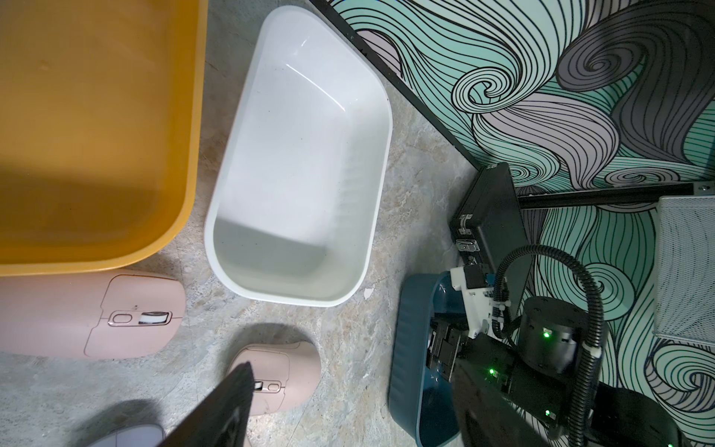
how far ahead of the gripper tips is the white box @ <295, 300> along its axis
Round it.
4 inches
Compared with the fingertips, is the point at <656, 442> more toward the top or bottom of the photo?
bottom
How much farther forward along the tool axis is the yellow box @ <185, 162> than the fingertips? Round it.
4 inches
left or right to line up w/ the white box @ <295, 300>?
left
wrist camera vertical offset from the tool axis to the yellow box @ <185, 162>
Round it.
2 inches up
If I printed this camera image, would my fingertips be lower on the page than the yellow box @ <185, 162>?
yes
